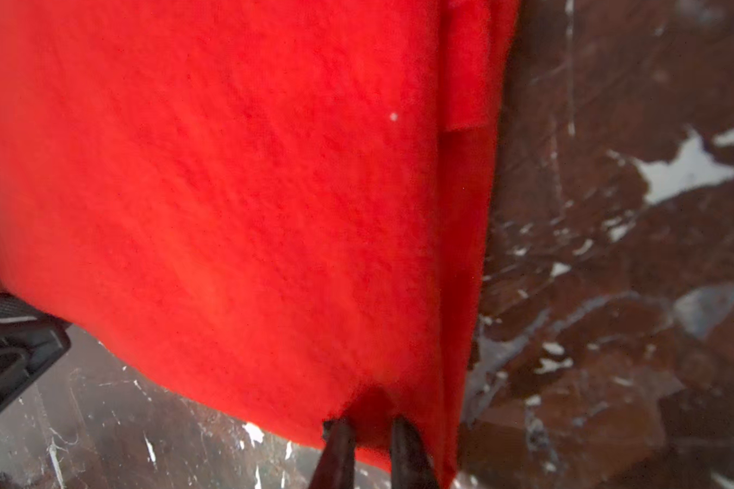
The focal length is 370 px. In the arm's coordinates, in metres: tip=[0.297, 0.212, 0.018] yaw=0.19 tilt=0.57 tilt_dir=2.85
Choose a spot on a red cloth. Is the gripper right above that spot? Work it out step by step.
Red cloth: pixel (203, 83)
Going straight down, the gripper lands at: (370, 428)
Gap right in the picture ≈ -0.034 m
Gap up in the picture ≈ 0.081 m
Picture right, in the arm's axes = (cos(yaw), sin(yaw)) = (cos(0.19), sin(0.19)) = (0.982, 0.189)
Picture up, in the arm's axes = (-sin(yaw), cos(yaw)) = (-0.189, 0.982)
Move = gap right * picture right + gap up * picture up = -0.034 * (0.982, 0.189) + 0.081 * (-0.189, 0.982) = (-0.049, 0.073) m
New position = tip + move = (0.297, 0.212) + (-0.049, 0.073) = (0.248, 0.285) m
Distance to move = sqrt((-0.049)^2 + 0.073^2) = 0.088 m
Lined up (within 0.02 m)? 0.088 >= 0.02, so no
